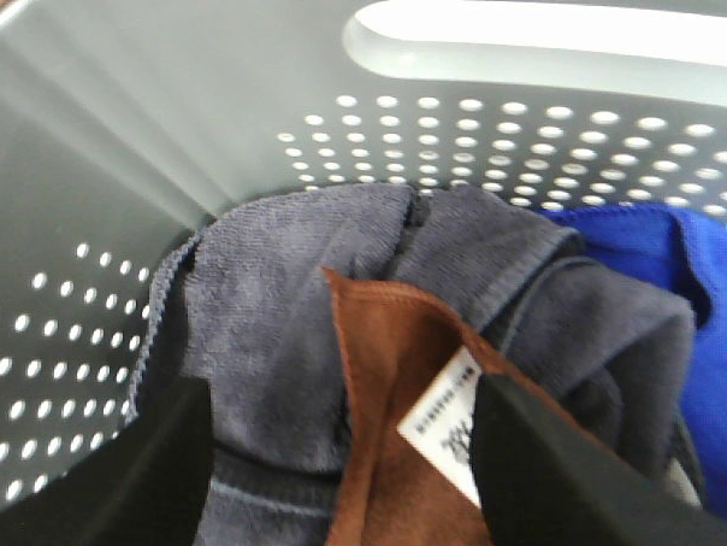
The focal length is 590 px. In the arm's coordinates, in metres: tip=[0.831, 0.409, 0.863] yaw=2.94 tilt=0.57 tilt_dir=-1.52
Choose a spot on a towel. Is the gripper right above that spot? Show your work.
Towel: at (378, 363)
Spot straight below the gripper: (352, 412)
Error right in the image ≈ 0.006 m
Error up in the image ≈ 0.011 m
Image right, in the arm's axes = (cos(yaw), sin(yaw)) = (cos(2.94), sin(2.94)) = (-0.980, 0.200)
Image up, in the arm's axes = (-sin(yaw), cos(yaw)) = (-0.200, -0.980)
Move = error right · image right + error up · image up = 0.006 · (-0.980, 0.200) + 0.011 · (-0.200, -0.980) = (-0.008, -0.010) m
New position = tip + move = (0.831, 0.409) + (-0.008, -0.010) = (0.823, 0.399) m
Distance to move = √((-0.008)² + (-0.010)²) = 0.013 m
Lined up (within 0.02 m)? 0.013 < 0.02, so yes
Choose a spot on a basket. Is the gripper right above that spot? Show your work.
Basket: at (139, 121)
Spot straight below the gripper: (352, 412)
Error right in the image ≈ -0.051 m
Error up in the image ≈ 0.069 m
Image right, in the arm's axes = (cos(yaw), sin(yaw)) = (cos(2.94), sin(2.94)) = (-0.980, 0.200)
Image up, in the arm's axes = (-sin(yaw), cos(yaw)) = (-0.200, -0.980)
Move = error right · image right + error up · image up = -0.051 · (-0.980, 0.200) + 0.069 · (-0.200, -0.980) = (0.036, -0.078) m
New position = tip + move = (0.831, 0.409) + (0.036, -0.078) = (0.867, 0.331) m
Distance to move = √(0.036² + (-0.078)²) = 0.086 m
Lined up (within 0.02 m)? 0.086 ≥ 0.02, so no
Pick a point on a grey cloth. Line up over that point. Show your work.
Grey cloth: at (271, 303)
Spot straight below the gripper: (352, 412)
Error right in the image ≈ -0.029 m
Error up in the image ≈ 0.031 m
Image right, in the arm's axes = (cos(yaw), sin(yaw)) = (cos(2.94), sin(2.94)) = (-0.980, 0.200)
Image up, in the arm's axes = (-sin(yaw), cos(yaw)) = (-0.200, -0.980)
Move = error right · image right + error up · image up = -0.029 · (-0.980, 0.200) + 0.031 · (-0.200, -0.980) = (0.022, -0.036) m
New position = tip + move = (0.831, 0.409) + (0.022, -0.036) = (0.853, 0.373) m
Distance to move = √(0.022² + (-0.036)²) = 0.042 m
Already lined up (within 0.02 m)? 0.042 ≥ 0.02, so no
